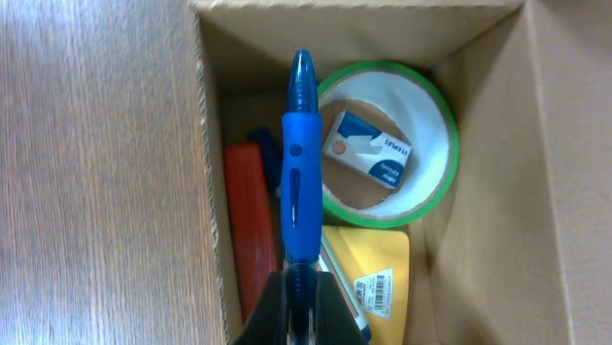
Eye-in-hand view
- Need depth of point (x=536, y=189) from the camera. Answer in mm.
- 131 millimeters
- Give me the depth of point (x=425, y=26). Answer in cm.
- 13.5 centimeters
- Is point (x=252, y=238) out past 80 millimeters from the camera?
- Yes
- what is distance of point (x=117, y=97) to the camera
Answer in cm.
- 19.3 centimeters
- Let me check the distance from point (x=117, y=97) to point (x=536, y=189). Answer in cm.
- 22.8 centimeters
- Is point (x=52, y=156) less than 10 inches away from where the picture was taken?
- Yes
